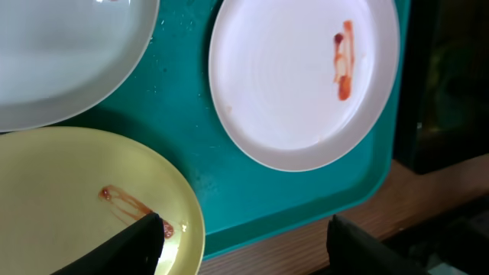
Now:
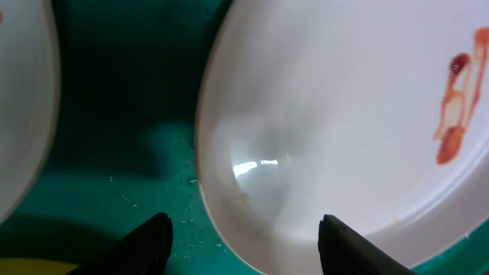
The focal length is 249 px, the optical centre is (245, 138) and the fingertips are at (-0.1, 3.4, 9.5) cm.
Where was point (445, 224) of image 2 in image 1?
[349, 138]
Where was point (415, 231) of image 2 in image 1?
[333, 144]
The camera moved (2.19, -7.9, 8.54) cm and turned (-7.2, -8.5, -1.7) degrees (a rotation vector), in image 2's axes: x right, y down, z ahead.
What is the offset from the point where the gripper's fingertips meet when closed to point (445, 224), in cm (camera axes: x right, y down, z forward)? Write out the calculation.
Match in image 1: (349, 138)
Lens distortion: small
With the camera's turn undone = (349, 138) rotated by (7.2, 8.5, 1.7) degrees = (397, 109)
Parallax in y = 109 - 224 = -115 px
Pixels from centre = 109 - 138 = -29 px
Depth = (focal length · move down - pixels from centre · move ahead) / parallax = (249 · (-7.9) - (-29) · 8.54) / (-115) = (-1967.1 - (-247.66)) / (-115) = -1719.44 / (-115) = 15.0 cm
Right of the camera ≈ 12.2 cm
Down from the camera ≈ 5.3 cm
Offset = (right, down, depth) - fingertips = (12.2, 5.3, 15.0) - (-0.1, 3.4, 9.5) = (12.3, 1.9, 5.5) cm
Between the fingers? no
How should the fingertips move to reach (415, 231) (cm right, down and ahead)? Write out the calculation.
Match in image 1: (333, 144)
Lens distortion: small
With the camera's turn undone = (333, 144) rotated by (7.2, 8.5, 1.7) degrees = (378, 115)
Parallax in y = 115 - 231 = -116 px
Pixels from centre = 115 - 138 = -23 px
Depth = (focal length · move down - pixels from centre · move ahead) / parallax = (249 · (-7.9) - (-23) · 8.54) / (-116) = (-1967.1 - (-196.42)) / (-116) = -1770.68 / (-116) = 15.3 cm
Right of the camera ≈ 10.6 cm
Down from the camera ≈ 5.8 cm
Offset = (right, down, depth) - fingertips = (10.6, 5.8, 15.3) - (-0.1, 3.4, 9.5) = (10.7, 2.4, 5.8) cm
Between the fingers? no
